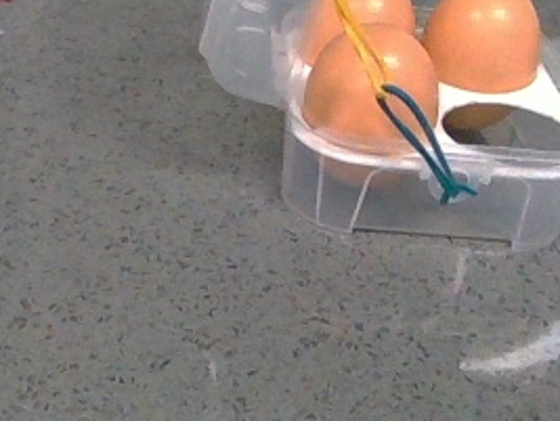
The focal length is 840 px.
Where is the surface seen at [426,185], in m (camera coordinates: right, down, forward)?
(0.044, -0.008, 0.261)

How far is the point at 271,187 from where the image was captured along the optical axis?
292 millimetres

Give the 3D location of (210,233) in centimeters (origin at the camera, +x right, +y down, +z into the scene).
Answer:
(-2.2, 0.7, 26.8)

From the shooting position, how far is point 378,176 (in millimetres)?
259

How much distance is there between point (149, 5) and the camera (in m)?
0.405

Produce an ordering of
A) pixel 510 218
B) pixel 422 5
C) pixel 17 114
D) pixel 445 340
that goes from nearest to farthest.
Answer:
pixel 445 340
pixel 510 218
pixel 17 114
pixel 422 5

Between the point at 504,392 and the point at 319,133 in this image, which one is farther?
the point at 319,133

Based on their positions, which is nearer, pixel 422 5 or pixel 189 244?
pixel 189 244

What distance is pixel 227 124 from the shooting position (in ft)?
1.053

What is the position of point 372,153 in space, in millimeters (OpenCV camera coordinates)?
(27, -17, 256)

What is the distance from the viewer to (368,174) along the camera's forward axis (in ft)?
0.847

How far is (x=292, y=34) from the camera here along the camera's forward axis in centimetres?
28.4

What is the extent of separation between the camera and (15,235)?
255 mm

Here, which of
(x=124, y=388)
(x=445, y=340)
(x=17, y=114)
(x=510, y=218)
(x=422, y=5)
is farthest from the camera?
(x=422, y=5)

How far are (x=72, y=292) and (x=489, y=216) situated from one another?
131 millimetres

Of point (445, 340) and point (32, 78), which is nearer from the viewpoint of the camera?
point (445, 340)

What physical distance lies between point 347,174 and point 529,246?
6.7 cm

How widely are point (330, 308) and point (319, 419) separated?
4.0 centimetres

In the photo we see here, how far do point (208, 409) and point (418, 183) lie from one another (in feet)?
0.316

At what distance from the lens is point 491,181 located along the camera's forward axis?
26.0 cm

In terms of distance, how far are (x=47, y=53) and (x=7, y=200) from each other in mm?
108

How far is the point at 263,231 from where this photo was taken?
0.272 m

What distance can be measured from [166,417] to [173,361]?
0.71 inches
